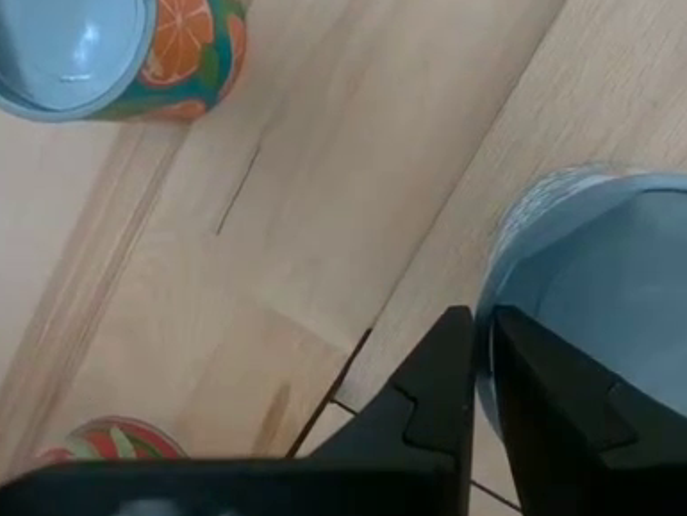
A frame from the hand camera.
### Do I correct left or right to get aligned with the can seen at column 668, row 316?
right

